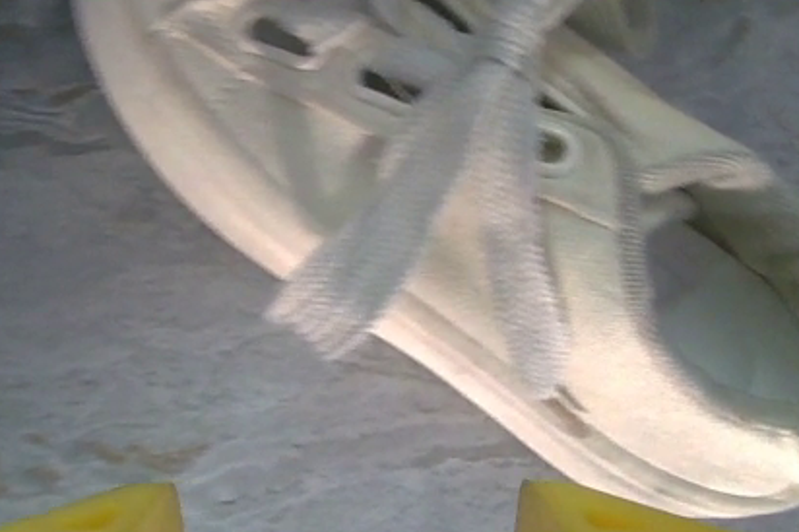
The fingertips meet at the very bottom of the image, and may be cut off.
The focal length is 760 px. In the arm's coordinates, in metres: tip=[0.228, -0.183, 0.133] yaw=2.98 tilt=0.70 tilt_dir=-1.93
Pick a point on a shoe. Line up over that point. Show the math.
Shoe: at (483, 177)
Going straight down, the gripper lands at: (272, 468)
Offset right in the picture ≈ 0.035 m
Offset up in the picture ≈ 0.060 m
Picture right, in the arm's axes = (cos(yaw), sin(yaw)) = (cos(2.98), sin(2.98)) = (-0.987, 0.161)
Picture up, in the arm's axes = (-sin(yaw), cos(yaw)) = (-0.161, -0.987)
Move = offset right × picture right + offset up × picture up = 0.035 × (-0.987, 0.161) + 0.060 × (-0.161, -0.987) = (-0.044, -0.054) m
New position = tip + move = (0.228, -0.183) + (-0.044, -0.054) = (0.184, -0.237) m
Distance to move = √((-0.044)² + (-0.054)²) = 0.070 m
Lined up before the move (within 0.02 m)? 0.070 ≥ 0.02, so no
